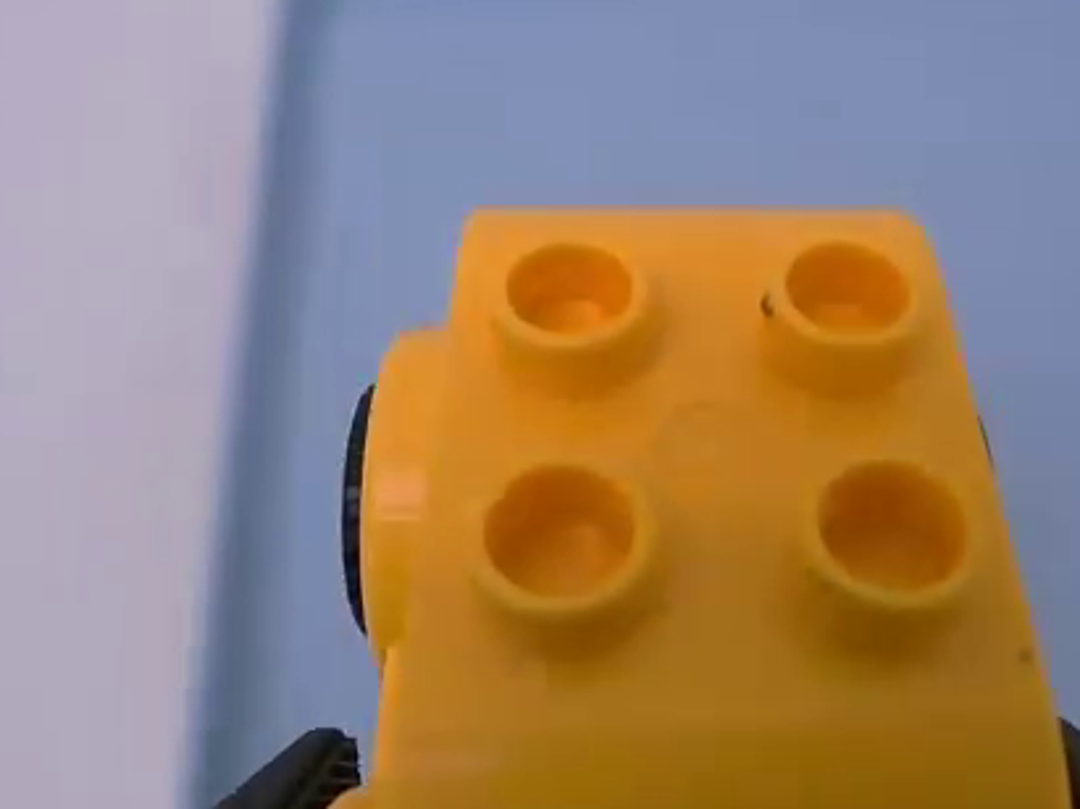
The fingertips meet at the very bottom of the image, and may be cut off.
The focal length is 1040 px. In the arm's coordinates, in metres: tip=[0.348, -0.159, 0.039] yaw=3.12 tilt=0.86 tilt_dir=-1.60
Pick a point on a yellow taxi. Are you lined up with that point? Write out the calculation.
Yellow taxi: at (713, 660)
Where the gripper would land, going straight down: (683, 783)
Offset right in the image ≈ 0.002 m
Offset up in the image ≈ 0.006 m
Image right, in the arm's axes = (cos(yaw), sin(yaw)) = (cos(3.12), sin(3.12)) = (-1.000, 0.022)
Image up, in the arm's axes = (-sin(yaw), cos(yaw)) = (-0.022, -1.000)
Move = offset right × image right + offset up × image up = 0.002 × (-1.000, 0.022) + 0.006 × (-0.022, -1.000) = (-0.002, -0.006) m
Target = tip + move = (0.348, -0.159) + (-0.002, -0.006) = (0.346, -0.165) m
Distance to move = √((-0.002)² + (-0.006)²) = 0.006 m
Lined up (within 0.02 m)? 0.006 < 0.02, so yes
